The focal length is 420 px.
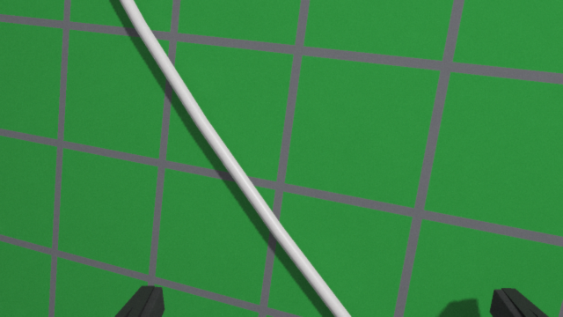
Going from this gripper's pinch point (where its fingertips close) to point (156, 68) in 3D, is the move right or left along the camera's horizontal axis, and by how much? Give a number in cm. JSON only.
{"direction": "left", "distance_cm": 5.3}

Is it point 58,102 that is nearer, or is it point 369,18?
point 369,18

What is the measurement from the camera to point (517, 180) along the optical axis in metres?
0.112

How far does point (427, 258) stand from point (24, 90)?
5.90 inches

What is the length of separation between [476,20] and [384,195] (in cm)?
5.3

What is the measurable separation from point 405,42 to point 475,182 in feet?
0.141

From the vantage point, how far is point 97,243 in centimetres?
15.2

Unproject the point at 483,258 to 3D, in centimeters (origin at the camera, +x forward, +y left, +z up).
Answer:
(11.6, -5.6, -2.8)

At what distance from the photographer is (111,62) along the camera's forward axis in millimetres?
141

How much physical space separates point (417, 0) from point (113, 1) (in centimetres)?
9.7

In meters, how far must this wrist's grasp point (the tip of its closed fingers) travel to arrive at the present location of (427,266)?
0.033

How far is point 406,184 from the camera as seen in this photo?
0.120m

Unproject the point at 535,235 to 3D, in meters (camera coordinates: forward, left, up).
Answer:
(0.112, -0.068, -0.021)

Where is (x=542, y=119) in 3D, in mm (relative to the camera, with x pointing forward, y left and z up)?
(109, -68, 10)

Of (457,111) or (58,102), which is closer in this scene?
(457,111)

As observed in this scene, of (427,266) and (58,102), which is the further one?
(58,102)

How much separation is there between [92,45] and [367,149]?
9.9 cm

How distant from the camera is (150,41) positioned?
132 millimetres

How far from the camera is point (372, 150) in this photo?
0.121 meters

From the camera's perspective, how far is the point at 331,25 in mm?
120

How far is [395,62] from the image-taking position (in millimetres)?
117

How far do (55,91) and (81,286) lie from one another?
0.237ft

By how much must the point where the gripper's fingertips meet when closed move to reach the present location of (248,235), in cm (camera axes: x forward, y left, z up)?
(2.4, 2.3, 1.2)

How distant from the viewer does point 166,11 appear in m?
0.134
